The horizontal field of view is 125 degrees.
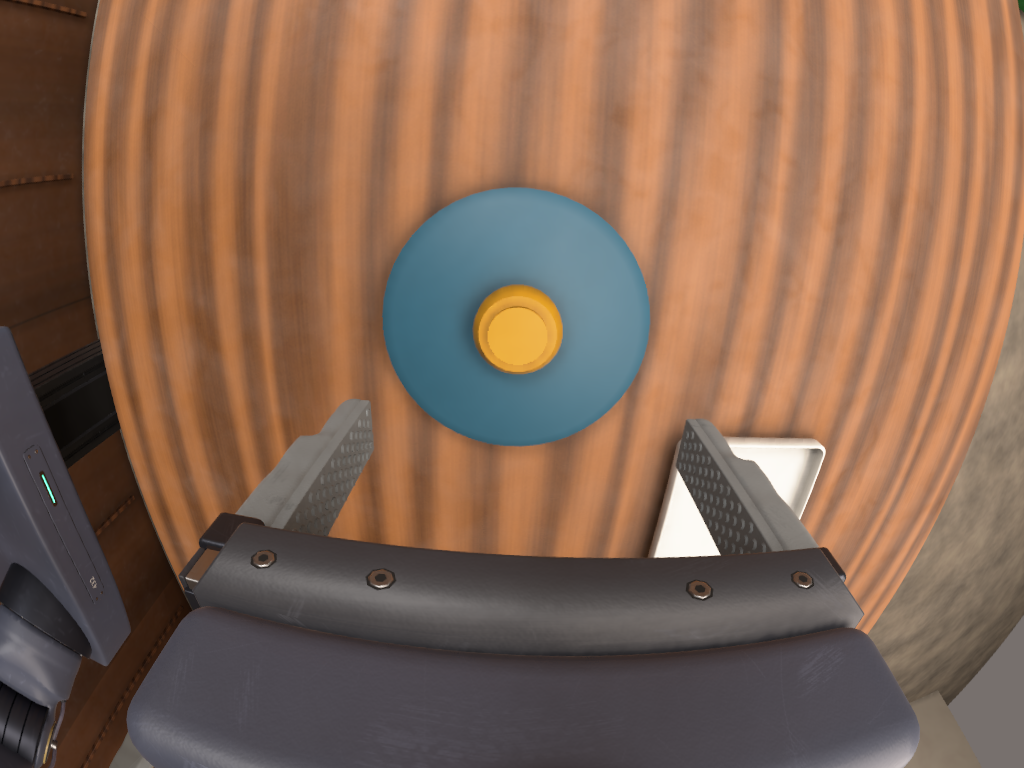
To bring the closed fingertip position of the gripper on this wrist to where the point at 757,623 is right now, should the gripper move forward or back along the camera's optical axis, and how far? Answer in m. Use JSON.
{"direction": "back", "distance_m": 0.104}

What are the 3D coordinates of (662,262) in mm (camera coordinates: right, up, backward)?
(102, 83, -302)

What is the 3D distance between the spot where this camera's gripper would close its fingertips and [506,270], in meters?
0.153

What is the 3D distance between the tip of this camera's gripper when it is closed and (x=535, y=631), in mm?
105

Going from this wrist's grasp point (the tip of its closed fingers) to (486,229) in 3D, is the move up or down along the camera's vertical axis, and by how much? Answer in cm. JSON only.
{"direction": "up", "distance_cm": 11.3}

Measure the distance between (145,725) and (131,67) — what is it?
46.0 cm

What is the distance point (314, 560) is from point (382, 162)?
0.920ft

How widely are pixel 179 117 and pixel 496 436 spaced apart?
355mm

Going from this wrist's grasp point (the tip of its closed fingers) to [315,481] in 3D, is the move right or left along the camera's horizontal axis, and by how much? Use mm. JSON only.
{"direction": "left", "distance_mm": 56}

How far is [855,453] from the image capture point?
357 millimetres

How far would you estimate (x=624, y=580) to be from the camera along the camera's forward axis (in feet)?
0.227

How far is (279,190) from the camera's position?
286 millimetres

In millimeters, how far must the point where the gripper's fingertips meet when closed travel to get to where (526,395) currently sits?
157

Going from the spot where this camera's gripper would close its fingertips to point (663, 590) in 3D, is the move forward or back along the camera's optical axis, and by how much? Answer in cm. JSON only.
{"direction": "back", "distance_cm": 9.6}

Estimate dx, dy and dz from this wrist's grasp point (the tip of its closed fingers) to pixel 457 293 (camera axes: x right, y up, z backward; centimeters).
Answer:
(-4.0, 7.5, -13.1)

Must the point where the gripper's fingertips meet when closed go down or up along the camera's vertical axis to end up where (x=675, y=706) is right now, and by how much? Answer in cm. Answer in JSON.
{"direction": "down", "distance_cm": 2.2}

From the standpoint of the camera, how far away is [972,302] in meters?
0.296

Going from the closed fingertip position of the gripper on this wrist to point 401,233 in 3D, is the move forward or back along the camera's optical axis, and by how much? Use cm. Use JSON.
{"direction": "forward", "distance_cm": 13.6}

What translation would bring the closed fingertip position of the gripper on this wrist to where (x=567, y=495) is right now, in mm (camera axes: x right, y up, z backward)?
(39, -73, -210)

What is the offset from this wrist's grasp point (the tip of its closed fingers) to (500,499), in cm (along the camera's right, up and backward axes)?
(-1.5, -7.6, -21.3)
